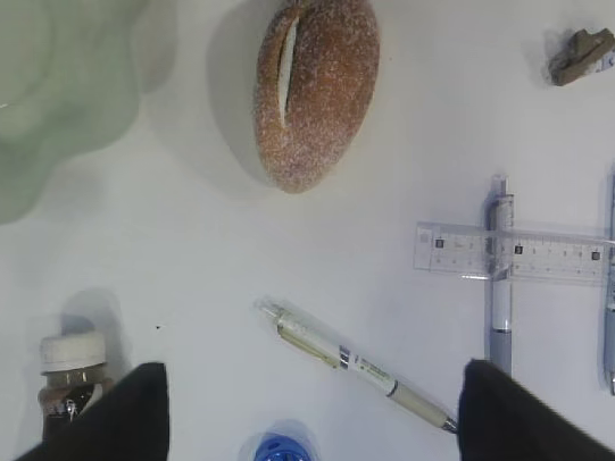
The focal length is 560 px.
If pixel rows were numbered from the bottom of the photo upward, which of the bread at column 321, row 45 or the bottle at column 73, row 358 would sit on a higher-numbered row? the bread
After a 90-degree clockwise rotation of the image, is the bread at column 321, row 45 positioned above or below the bottle at column 73, row 358? below
With pixel rows counted downward from the top edge, which has the larger row number, the bread at column 321, row 45 or the bottle at column 73, row 358? the bottle
Looking from the camera, on which side of the bottle at column 73, row 358 would you find the bread at column 321, row 45, right or left? right
